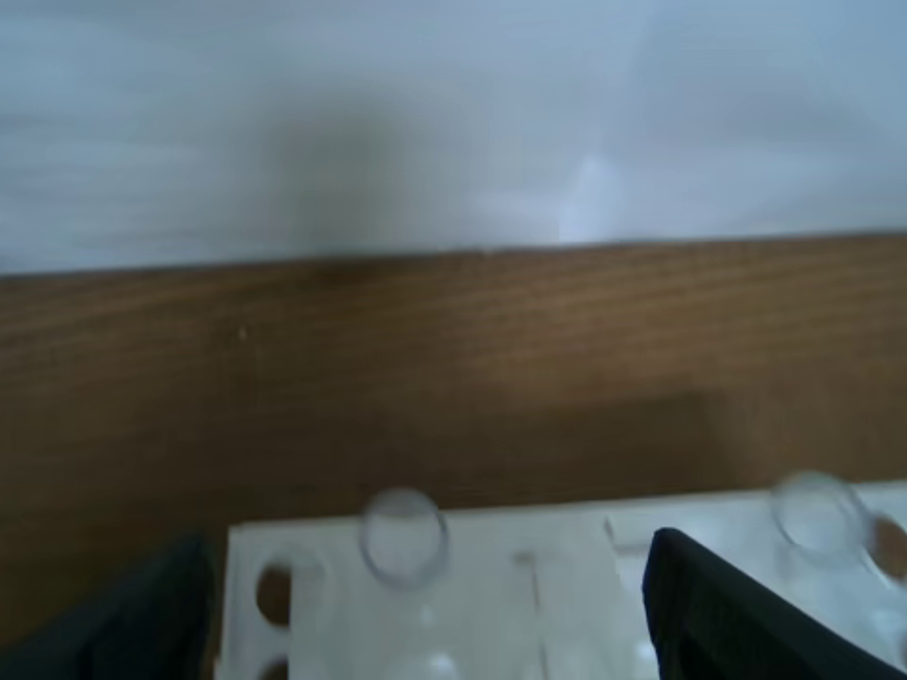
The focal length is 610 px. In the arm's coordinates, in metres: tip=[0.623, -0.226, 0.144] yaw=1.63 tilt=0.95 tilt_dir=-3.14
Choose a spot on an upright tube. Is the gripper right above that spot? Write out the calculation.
Upright tube: at (403, 535)
Where the gripper would land: (421, 598)
Offset right in the image ≈ -0.005 m
Offset up in the image ≈ 0.014 m
Image right, in the arm's axes = (cos(yaw), sin(yaw)) = (cos(1.63), sin(1.63)) = (-0.059, 0.998)
Image up, in the arm's axes = (-sin(yaw), cos(yaw)) = (-0.998, -0.059)
Move = offset right × image right + offset up × image up = -0.005 × (-0.059, 0.998) + 0.014 × (-0.998, -0.059) = (-0.014, -0.006) m
Goal = tip + move = (0.623, -0.226) + (-0.014, -0.006) = (0.609, -0.232) m
Distance to move = √((-0.014)² + (-0.006)²) = 0.015 m
Lined up (within 0.02 m)? 0.015 < 0.02, so yes
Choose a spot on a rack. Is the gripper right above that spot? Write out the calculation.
Rack: at (590, 595)
Where the gripper would land: (421, 598)
Offset right in the image ≈ 0.040 m
Offset up in the image ≈ 0.003 m
Image right, in the arm's axes = (cos(yaw), sin(yaw)) = (cos(1.63), sin(1.63)) = (-0.059, 0.998)
Image up, in the arm's axes = (-sin(yaw), cos(yaw)) = (-0.998, -0.059)
Move = offset right × image right + offset up × image up = 0.040 × (-0.059, 0.998) + 0.003 × (-0.998, -0.059) = (-0.005, 0.040) m
Goal = tip + move = (0.623, -0.226) + (-0.005, 0.040) = (0.618, -0.186) m
Distance to move = √((-0.005)² + 0.040²) = 0.040 m
Lined up (within 0.02 m)? 0.040 ≥ 0.02, so no
